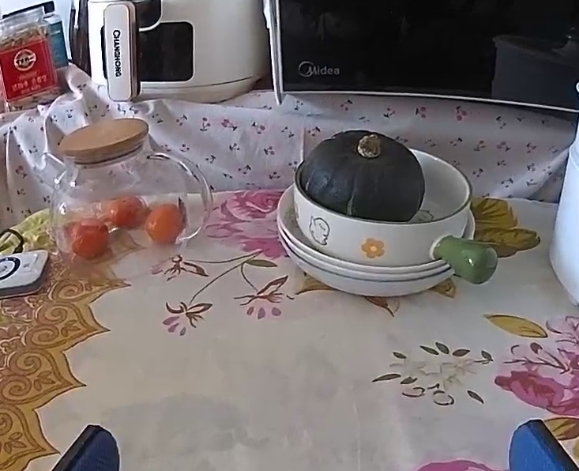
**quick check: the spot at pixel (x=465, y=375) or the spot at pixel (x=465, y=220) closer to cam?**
spot at pixel (x=465, y=375)

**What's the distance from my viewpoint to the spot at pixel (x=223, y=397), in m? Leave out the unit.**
0.31

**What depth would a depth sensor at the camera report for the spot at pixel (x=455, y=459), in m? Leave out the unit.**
0.26

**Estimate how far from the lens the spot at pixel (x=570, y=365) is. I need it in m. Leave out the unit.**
0.32

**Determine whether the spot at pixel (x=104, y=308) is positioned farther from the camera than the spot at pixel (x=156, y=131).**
nope

